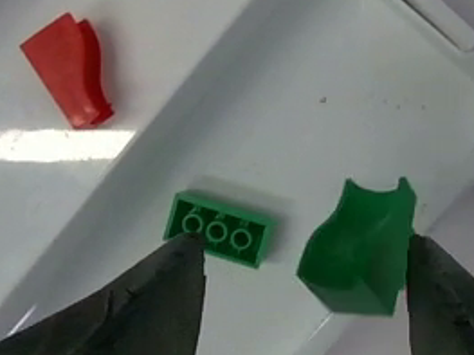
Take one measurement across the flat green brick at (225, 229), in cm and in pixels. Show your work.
True span ≈ 3.3 cm
Opposite edges: (169, 211), (269, 244)
Span in the image = √((269 − 169)² + (244 − 211)²) = 105 px
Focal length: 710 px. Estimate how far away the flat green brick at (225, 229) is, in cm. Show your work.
Distance from the camera = focal length × true span / span in the image = 710 × 3.3 / 105 = 22.3 cm
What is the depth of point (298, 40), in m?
0.227
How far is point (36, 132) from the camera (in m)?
0.233
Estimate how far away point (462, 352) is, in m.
0.088
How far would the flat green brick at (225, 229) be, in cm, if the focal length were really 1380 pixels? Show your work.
Distance from the camera = focal length × true span / span in the image = 1380 × 3.3 / 105 = 43.4 cm
